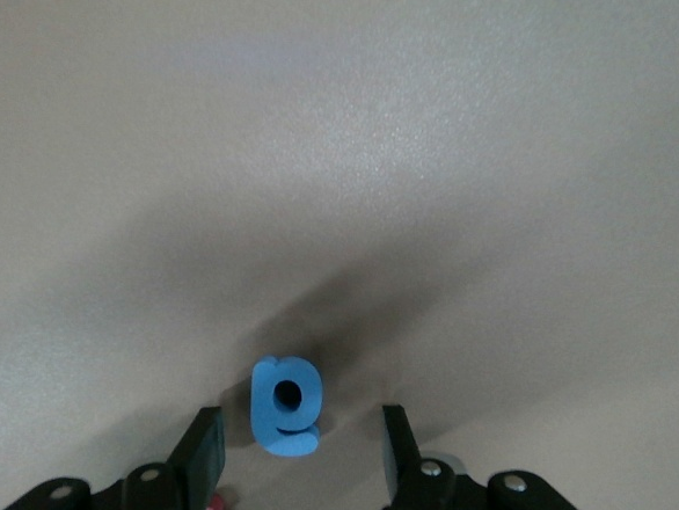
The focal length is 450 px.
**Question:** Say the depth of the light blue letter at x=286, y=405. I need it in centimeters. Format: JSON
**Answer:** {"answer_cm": 15}

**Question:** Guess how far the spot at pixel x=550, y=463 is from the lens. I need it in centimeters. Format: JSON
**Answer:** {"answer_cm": 16}

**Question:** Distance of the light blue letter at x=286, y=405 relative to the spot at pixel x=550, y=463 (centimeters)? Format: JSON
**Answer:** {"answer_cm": 10}

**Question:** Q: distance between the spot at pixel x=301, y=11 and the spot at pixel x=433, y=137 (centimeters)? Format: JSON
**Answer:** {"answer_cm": 6}

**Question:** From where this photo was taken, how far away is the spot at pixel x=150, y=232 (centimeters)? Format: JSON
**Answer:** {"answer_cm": 15}

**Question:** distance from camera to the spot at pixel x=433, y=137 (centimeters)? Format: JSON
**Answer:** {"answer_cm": 14}

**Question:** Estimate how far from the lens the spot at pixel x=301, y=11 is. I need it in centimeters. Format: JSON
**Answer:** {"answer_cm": 14}

